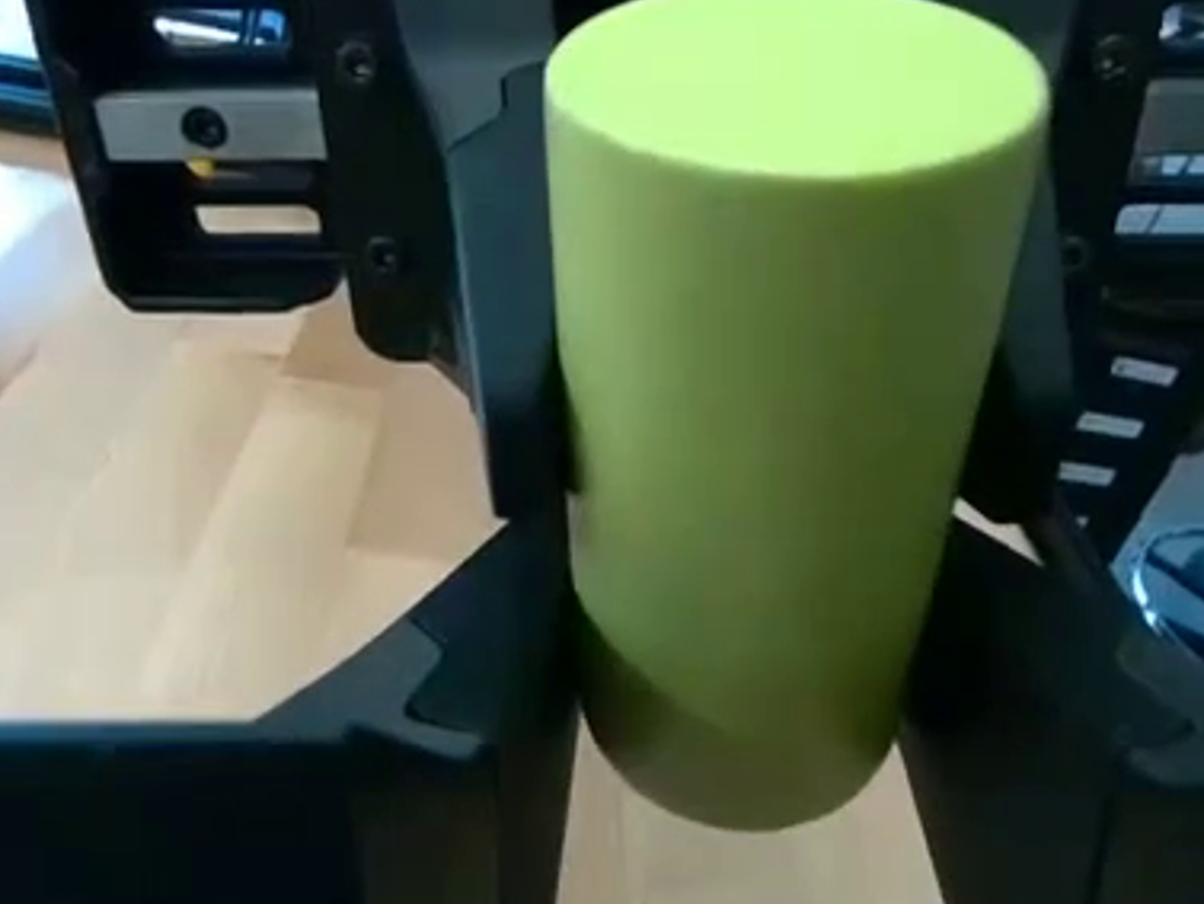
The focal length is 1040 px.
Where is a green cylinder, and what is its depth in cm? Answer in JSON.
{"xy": [796, 122], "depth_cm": 5.7}
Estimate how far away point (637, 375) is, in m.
0.064
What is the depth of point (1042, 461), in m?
0.080
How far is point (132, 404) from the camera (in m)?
0.390
